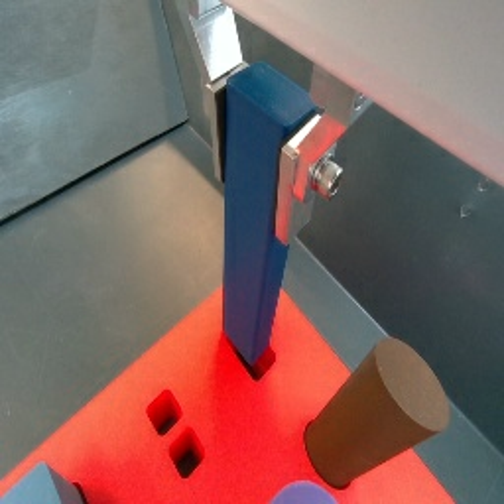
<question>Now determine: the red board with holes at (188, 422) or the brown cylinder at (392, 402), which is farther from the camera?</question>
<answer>The red board with holes</answer>
